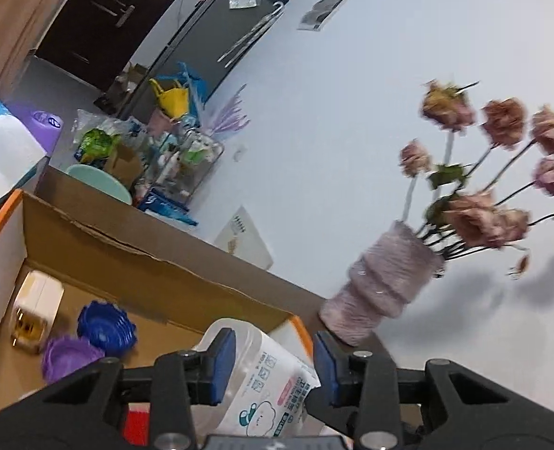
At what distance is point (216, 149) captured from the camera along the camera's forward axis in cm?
198.5

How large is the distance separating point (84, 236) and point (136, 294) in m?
0.082

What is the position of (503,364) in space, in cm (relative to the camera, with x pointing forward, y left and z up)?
(56.2, -45.6, -27.0)

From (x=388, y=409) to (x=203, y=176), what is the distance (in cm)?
206.9

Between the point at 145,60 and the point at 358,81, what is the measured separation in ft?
11.738

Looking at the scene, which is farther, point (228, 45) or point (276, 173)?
point (228, 45)

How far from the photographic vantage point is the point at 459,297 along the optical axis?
2.313ft

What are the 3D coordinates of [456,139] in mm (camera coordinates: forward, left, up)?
(890, -505, 249)

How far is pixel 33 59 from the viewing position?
3.172 metres

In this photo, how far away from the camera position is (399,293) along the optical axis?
59.1 centimetres

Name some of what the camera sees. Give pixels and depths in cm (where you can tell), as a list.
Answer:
- open cardboard box (99, 244): 28.7 cm
- white plug adapter (37, 310): 19.8 cm
- clear plastic container (267, 382)

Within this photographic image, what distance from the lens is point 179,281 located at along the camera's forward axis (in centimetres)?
33.4

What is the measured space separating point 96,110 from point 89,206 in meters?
3.447

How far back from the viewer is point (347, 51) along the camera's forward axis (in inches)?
60.92

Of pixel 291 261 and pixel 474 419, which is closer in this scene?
pixel 474 419

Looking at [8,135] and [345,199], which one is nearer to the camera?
[8,135]

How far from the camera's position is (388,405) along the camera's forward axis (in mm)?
70

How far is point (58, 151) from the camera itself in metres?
2.108
